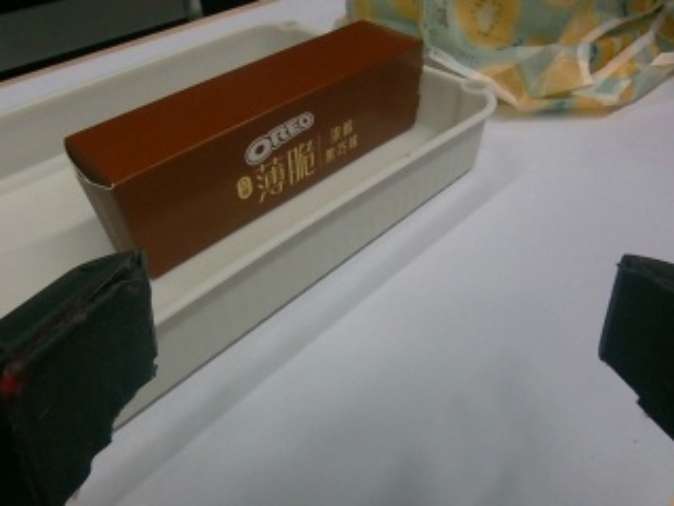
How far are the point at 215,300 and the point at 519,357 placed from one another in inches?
4.56

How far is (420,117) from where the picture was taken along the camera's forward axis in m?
0.28

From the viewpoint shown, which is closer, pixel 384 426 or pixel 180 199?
pixel 384 426

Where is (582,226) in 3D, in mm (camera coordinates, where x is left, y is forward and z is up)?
(-121, 225, 13)

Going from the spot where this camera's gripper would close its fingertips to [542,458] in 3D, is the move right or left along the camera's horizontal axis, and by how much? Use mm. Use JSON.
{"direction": "right", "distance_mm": 58}

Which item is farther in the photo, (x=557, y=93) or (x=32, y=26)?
(x=32, y=26)

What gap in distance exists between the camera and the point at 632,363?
0.274 feet

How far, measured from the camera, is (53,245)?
22.9cm

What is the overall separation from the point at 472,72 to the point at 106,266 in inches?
10.79

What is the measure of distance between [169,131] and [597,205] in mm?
213

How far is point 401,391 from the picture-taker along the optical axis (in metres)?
0.17

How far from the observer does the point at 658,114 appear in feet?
0.98

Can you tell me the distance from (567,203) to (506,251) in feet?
0.18

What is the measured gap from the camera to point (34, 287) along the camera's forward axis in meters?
0.21

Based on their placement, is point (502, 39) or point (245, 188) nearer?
point (245, 188)

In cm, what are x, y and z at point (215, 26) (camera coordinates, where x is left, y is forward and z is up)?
(12.4, 46.5, 23.2)

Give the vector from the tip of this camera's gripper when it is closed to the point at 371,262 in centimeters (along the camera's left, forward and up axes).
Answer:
(-0.7, 10.1, 0.3)

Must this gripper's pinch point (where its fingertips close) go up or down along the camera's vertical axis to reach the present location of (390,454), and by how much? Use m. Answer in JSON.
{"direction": "down", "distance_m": 0.059}

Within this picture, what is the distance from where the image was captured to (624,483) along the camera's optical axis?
0.14m

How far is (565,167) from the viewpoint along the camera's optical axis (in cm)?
26.0

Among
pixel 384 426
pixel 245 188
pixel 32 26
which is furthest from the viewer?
pixel 32 26

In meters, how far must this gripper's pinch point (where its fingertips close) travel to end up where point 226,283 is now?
0.07

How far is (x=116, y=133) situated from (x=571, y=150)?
24.7cm

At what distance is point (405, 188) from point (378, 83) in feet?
0.23

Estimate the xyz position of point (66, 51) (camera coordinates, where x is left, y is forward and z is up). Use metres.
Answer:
(0.940, 1.571, 0.699)

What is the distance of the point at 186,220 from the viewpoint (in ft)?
0.68

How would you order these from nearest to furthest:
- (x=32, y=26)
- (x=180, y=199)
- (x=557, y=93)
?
(x=180, y=199) < (x=557, y=93) < (x=32, y=26)
